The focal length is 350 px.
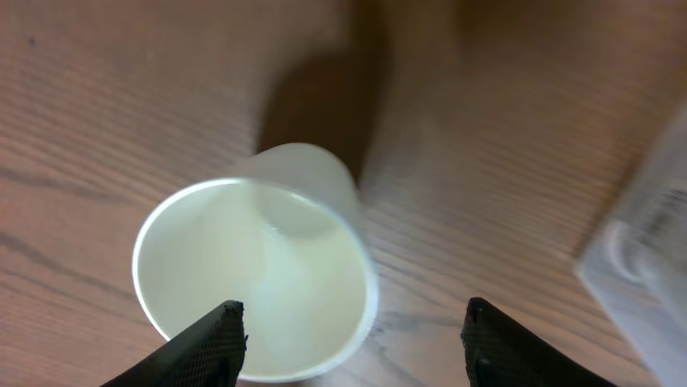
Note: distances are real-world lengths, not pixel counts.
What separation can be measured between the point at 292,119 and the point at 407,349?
0.159 metres

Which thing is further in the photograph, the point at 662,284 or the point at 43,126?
the point at 43,126

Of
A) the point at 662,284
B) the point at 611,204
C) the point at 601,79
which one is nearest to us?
the point at 662,284

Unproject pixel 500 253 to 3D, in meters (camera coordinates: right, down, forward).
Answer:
(0.085, 0.033, 0.192)

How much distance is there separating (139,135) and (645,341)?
0.312 meters

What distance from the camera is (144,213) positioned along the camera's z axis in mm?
199

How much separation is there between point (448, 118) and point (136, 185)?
17.0cm

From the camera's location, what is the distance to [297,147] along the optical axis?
0.564 ft

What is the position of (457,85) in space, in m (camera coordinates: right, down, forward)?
(0.052, -0.051, 0.162)

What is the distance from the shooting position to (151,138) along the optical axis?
7.15 inches

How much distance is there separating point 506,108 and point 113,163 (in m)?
0.206

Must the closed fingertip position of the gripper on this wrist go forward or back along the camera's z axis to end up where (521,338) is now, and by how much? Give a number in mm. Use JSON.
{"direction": "back", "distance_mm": 26}

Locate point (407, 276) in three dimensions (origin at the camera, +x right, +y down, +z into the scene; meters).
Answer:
(0.035, 0.048, 0.202)

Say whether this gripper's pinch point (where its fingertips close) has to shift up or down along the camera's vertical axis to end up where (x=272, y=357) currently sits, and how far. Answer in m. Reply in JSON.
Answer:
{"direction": "down", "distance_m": 0.028}

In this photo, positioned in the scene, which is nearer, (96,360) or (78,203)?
(78,203)

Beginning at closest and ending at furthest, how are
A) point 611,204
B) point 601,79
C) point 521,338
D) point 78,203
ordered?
1. point 521,338
2. point 601,79
3. point 611,204
4. point 78,203

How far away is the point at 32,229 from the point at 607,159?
0.322 metres

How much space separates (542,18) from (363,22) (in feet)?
0.255

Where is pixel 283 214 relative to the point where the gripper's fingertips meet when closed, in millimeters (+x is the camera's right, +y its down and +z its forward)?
(-32, -23, 90)

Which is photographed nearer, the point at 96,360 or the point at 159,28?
the point at 159,28

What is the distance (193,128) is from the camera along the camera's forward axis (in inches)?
7.02

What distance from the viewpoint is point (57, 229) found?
0.679ft

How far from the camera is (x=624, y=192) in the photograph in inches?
6.79

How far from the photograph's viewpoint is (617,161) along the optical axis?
0.169 meters

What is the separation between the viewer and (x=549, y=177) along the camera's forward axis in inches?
6.88

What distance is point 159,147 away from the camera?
0.183m

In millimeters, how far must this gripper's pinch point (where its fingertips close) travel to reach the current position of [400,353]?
150
